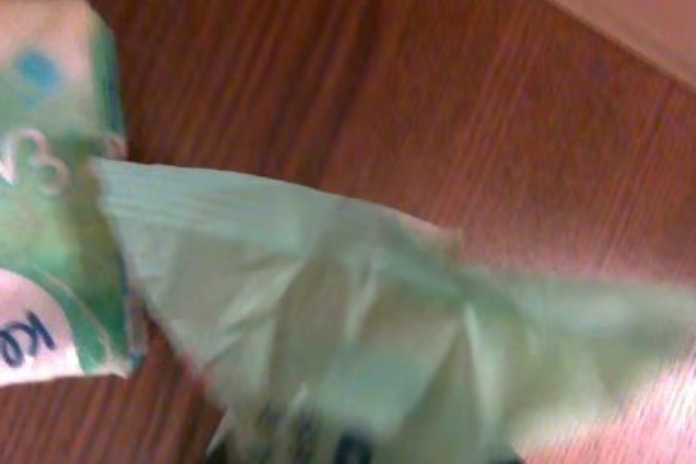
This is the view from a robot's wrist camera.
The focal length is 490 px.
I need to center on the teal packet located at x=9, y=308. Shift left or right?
left
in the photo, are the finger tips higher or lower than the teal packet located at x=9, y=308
lower
